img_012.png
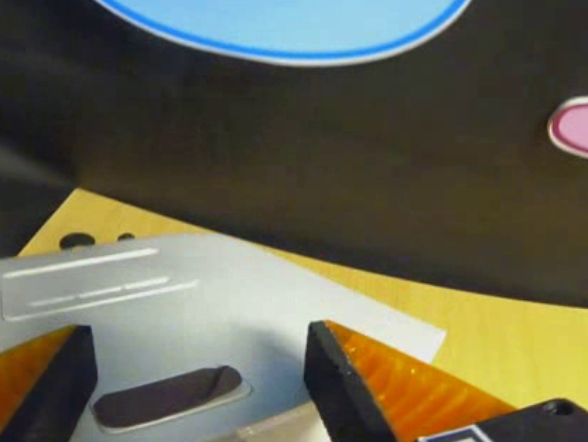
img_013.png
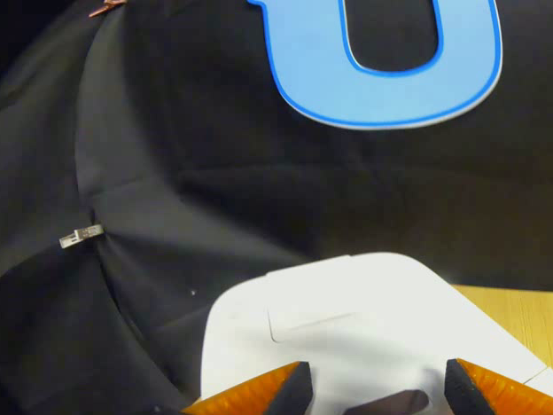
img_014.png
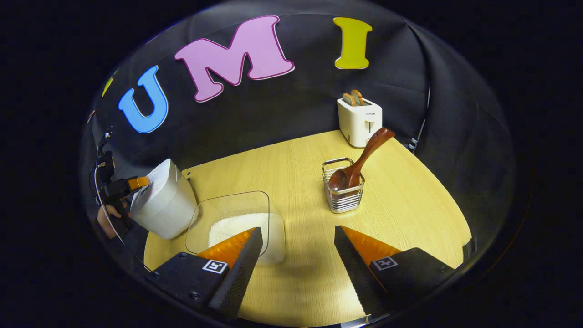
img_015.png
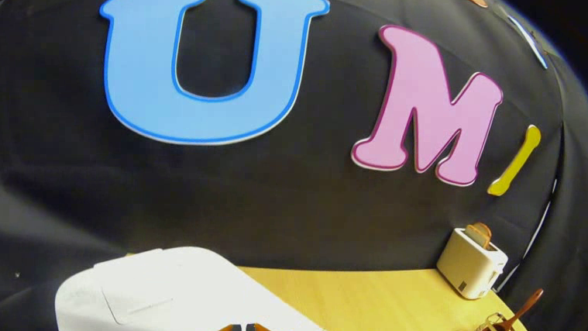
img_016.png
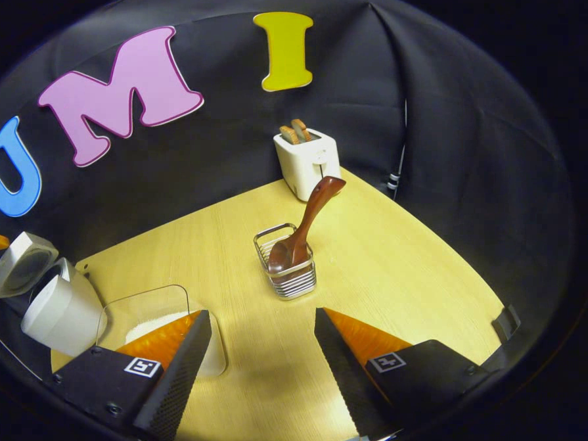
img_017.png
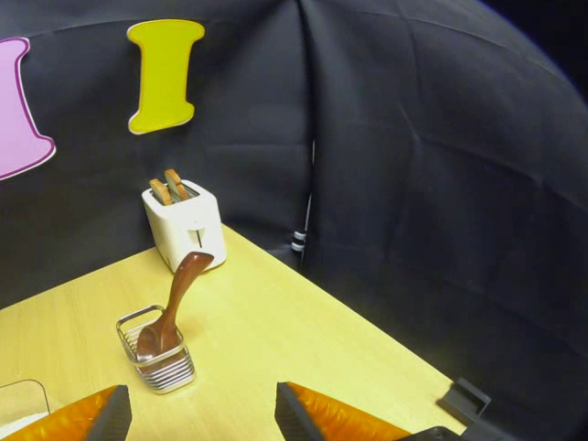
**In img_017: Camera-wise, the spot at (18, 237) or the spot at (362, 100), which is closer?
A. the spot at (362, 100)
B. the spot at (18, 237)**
B.

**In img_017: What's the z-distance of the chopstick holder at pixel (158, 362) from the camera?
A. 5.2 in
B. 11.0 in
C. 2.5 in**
B.

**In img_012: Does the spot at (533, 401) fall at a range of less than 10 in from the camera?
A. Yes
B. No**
B.

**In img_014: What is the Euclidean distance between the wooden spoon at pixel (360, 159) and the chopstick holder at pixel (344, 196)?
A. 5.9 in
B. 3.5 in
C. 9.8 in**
B.

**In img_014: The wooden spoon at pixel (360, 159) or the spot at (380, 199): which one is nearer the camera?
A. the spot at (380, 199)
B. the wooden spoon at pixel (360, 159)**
B.

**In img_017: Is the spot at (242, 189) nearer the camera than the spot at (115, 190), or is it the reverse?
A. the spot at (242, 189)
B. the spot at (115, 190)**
B.

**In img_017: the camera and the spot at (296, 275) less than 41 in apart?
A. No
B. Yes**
B.

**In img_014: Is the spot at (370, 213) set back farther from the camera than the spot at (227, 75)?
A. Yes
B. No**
B.

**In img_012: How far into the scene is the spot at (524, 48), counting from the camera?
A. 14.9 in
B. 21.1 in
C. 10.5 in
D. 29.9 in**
C.

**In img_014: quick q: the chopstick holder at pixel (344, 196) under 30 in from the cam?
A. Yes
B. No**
A.

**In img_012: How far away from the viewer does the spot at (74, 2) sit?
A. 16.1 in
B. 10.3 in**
B.

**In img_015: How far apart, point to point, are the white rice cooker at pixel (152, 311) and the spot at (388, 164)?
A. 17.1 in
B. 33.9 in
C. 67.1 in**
A.

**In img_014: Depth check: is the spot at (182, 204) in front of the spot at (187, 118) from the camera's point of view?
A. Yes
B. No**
A.

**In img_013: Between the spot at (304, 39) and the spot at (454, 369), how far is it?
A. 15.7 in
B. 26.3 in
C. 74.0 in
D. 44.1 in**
A.

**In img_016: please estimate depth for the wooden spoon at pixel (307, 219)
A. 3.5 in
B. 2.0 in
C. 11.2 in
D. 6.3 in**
C.

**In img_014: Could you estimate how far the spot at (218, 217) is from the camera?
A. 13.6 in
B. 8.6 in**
A.

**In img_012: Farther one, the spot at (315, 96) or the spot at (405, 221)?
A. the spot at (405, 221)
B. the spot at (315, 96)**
A.

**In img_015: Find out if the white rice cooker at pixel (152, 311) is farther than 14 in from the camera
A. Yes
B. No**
B.

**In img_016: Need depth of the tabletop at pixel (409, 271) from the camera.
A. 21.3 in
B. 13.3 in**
B.

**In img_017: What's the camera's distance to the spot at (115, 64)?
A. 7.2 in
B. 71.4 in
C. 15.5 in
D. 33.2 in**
C.

